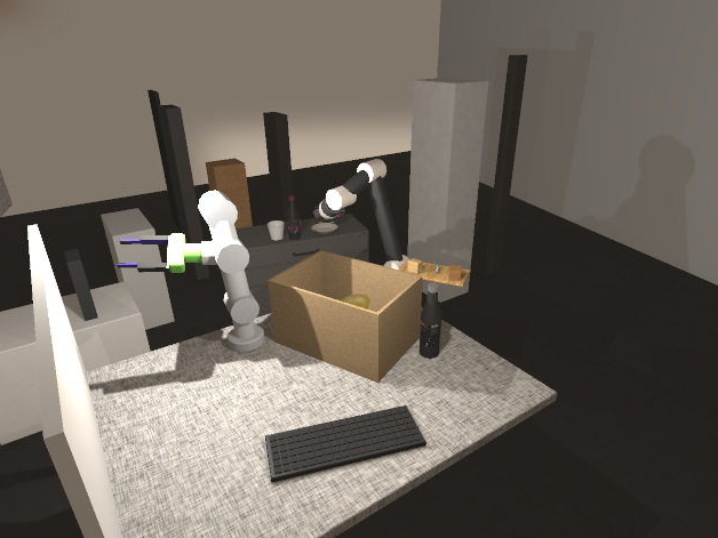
Comparing how far the keyboard at 341,442 and the bottle at 430,324 are from the camera, the farther is the bottle.
The spot at 33,328 is at a depth of 1.98 meters.
Depth-wise, of the spot at 271,468 and the spot at 292,322, the nearer is the spot at 271,468.
The camera is separated from the spot at 328,241 by 2.54 meters.
The camera sees the spot at 433,356 at a depth of 1.40 meters.
The distance between the lens and the spot at 511,507 is 1.66 meters.
The estimated depth of the spot at 427,424 from the camera is 1.16 meters.
